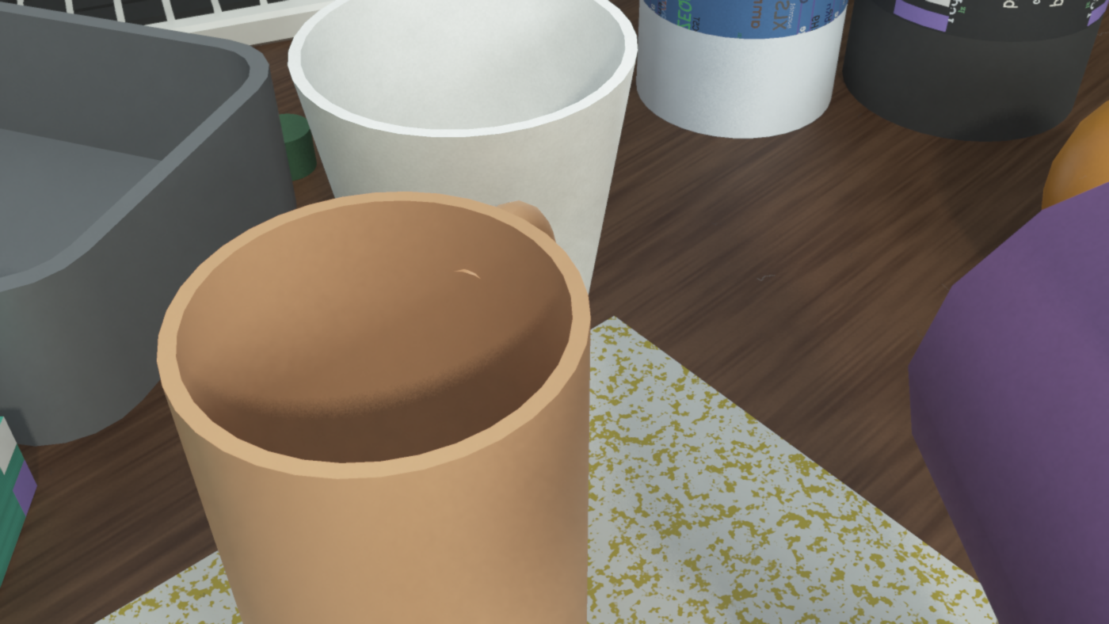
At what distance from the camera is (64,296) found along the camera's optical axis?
280mm

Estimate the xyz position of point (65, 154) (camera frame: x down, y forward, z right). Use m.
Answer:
(-0.057, 0.406, -0.176)

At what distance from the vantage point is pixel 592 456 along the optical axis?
0.980ft

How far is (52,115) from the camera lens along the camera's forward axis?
406 millimetres

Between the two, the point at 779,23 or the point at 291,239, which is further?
the point at 779,23

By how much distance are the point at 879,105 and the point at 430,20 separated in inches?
7.43

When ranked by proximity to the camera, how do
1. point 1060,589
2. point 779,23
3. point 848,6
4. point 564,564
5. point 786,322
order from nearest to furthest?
point 1060,589, point 564,564, point 786,322, point 779,23, point 848,6

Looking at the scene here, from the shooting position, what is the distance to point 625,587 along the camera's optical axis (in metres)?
0.27

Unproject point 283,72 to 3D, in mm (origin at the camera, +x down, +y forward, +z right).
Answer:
(-97, 456, -109)

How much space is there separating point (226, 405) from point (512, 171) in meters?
0.09

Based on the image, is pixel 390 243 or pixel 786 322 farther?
pixel 786 322

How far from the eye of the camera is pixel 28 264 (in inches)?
14.11

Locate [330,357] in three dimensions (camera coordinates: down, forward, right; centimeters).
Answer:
(1.0, 23.6, -4.7)

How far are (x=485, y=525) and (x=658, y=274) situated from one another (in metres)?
0.19

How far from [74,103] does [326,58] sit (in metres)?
0.15

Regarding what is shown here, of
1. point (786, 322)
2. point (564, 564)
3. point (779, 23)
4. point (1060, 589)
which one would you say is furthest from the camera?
point (779, 23)

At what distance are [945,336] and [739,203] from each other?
0.25 meters

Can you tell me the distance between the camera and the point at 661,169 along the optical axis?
40.0 cm

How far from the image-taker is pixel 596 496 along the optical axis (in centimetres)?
28.8

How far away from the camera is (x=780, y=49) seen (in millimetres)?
392

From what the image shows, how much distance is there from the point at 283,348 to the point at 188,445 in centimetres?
4.9

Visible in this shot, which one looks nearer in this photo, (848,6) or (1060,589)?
(1060,589)

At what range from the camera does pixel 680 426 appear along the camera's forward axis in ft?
1.00
